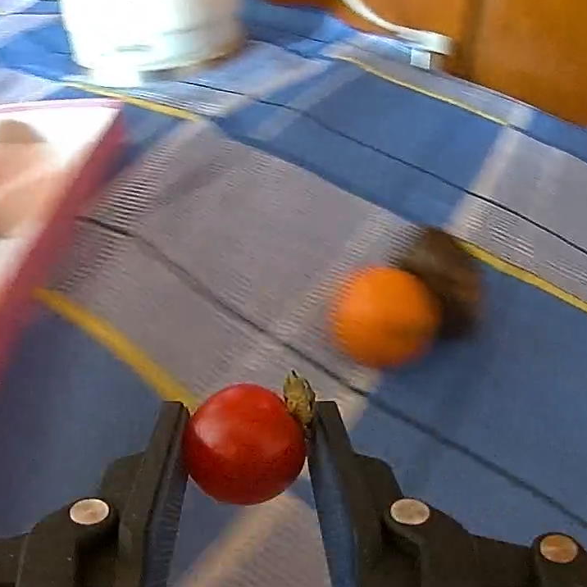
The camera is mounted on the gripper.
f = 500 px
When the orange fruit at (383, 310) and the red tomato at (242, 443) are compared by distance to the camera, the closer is the red tomato.
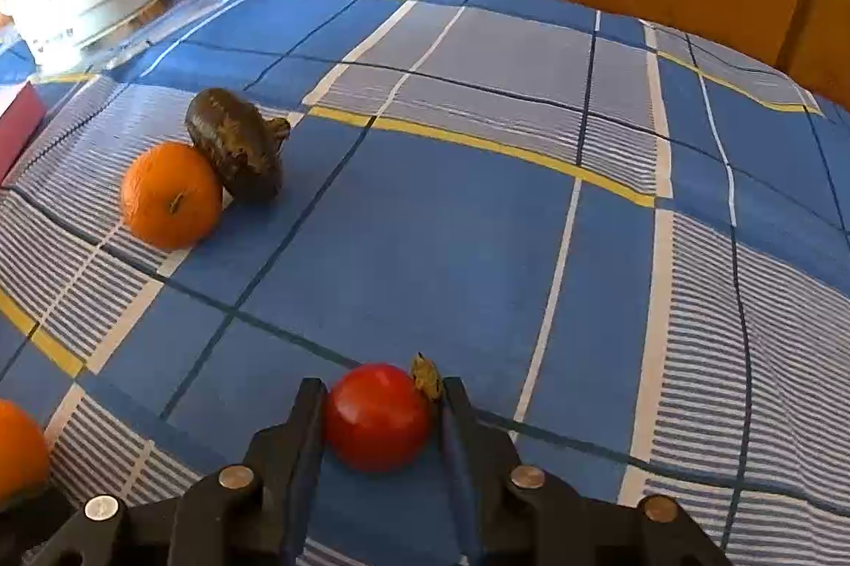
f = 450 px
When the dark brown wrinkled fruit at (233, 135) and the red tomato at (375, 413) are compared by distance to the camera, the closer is the red tomato.
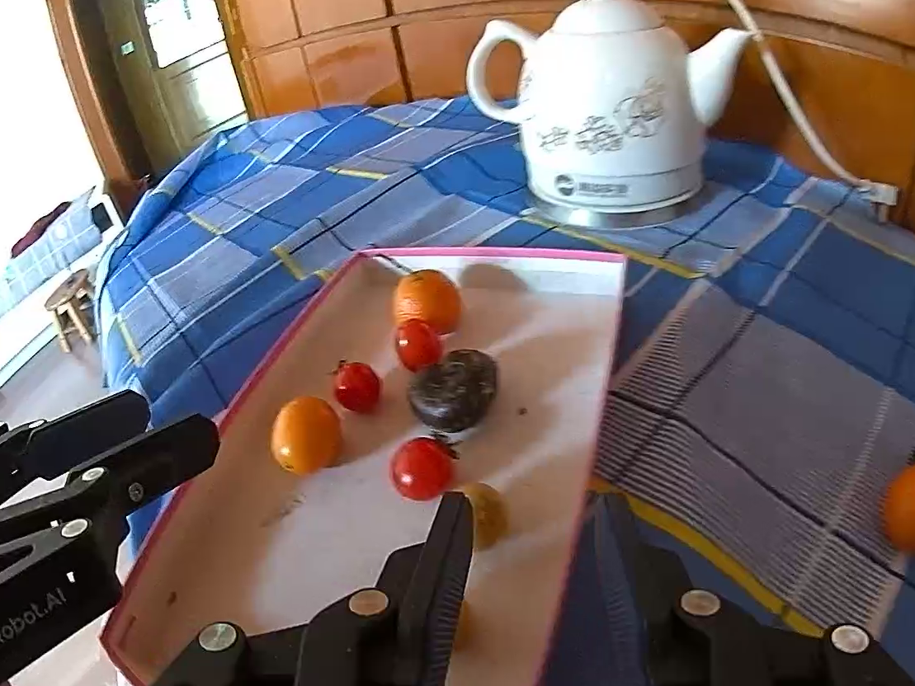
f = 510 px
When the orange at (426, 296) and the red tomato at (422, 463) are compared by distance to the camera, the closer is the red tomato.
